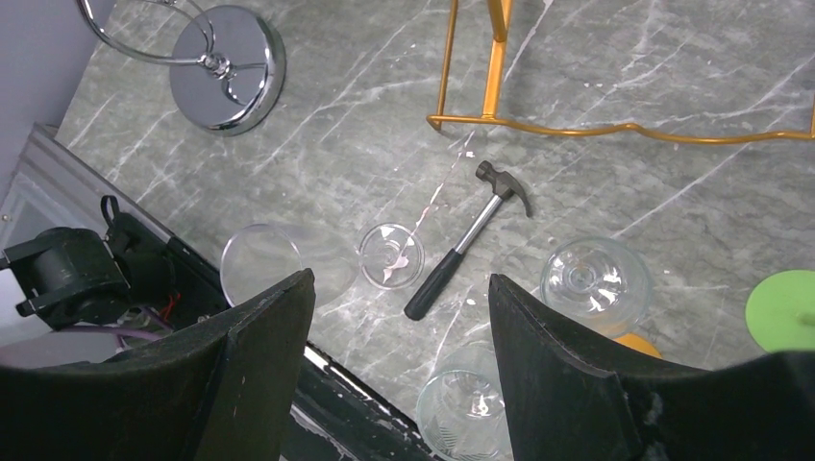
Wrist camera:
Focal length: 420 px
Going 20 inches along the direction the fingers point: short of the hammer still? Reply YES or NO.
NO.

Compute the lateral displacement of the hammer from the center of the fingertips. Use inches. Count right as positive.
3.4

